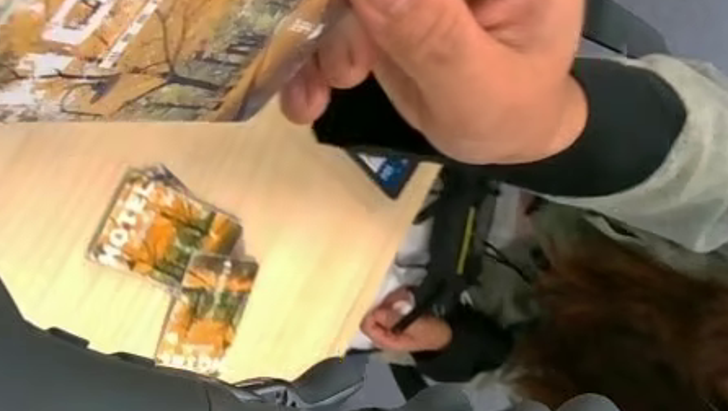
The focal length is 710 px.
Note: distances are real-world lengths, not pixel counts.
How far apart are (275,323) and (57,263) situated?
0.162 meters

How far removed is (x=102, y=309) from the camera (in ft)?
1.386

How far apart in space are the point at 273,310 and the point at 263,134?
0.416 feet

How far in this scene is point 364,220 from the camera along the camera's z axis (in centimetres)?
55.4

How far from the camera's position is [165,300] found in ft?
1.475

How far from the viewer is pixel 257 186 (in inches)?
18.77

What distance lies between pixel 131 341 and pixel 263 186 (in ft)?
0.421

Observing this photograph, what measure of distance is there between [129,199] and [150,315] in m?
0.078

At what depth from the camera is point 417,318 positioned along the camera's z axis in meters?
0.730

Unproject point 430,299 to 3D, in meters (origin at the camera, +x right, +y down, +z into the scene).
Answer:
(0.069, 0.096, 0.713)

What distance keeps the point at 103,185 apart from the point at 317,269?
6.86 inches

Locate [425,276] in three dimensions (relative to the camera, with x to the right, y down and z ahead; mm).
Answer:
(63, 71, 700)

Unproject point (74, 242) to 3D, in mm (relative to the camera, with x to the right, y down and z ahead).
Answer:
(-159, 21, 404)

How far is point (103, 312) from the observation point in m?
0.424

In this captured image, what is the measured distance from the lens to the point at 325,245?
0.530 m

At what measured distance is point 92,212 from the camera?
0.408m

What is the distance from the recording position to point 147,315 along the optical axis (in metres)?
0.443
